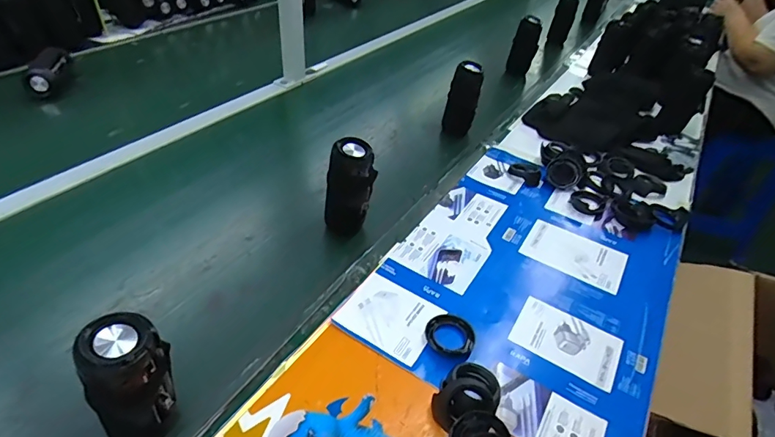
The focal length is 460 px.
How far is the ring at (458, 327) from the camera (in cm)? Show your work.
Edges: (424, 335), (475, 335)
True span ≈ 6.3 cm
Span in the image = 475 - 424 = 51 px
Distance from the camera = focal length · true span / span in the image = 460 · 6.3 / 51 = 56.8 cm
